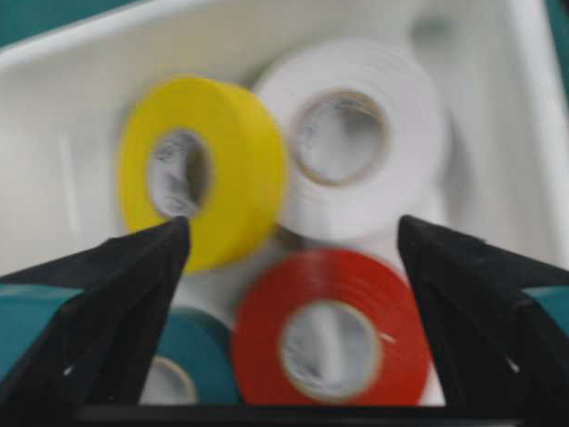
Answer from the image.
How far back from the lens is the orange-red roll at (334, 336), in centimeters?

Close to 22.0 centimeters.

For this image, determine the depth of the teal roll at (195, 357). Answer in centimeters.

21.6 centimeters, roughly.

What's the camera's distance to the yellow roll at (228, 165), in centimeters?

18.9 centimeters.

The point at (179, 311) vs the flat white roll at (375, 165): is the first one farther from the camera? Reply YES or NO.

YES

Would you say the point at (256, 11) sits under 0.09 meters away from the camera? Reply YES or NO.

NO

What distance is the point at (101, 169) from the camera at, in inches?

Roughly 9.9 inches from the viewpoint.

